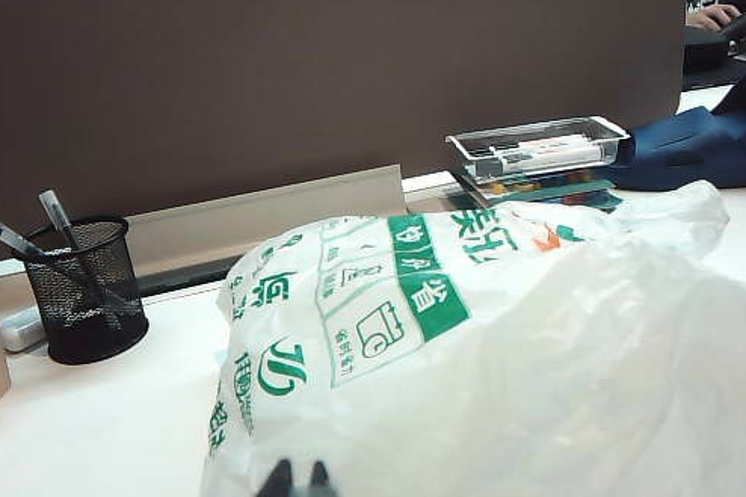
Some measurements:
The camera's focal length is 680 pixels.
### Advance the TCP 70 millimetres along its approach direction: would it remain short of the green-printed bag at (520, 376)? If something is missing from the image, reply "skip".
Yes.

